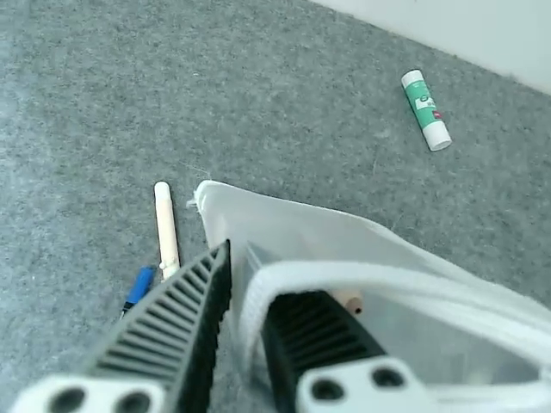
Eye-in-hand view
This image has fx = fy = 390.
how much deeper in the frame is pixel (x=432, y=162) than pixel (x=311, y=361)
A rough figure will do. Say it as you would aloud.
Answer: Thirty-two centimetres
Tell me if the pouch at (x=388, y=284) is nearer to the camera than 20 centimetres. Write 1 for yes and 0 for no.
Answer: 1
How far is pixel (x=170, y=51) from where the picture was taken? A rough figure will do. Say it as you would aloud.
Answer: Thirty-nine centimetres
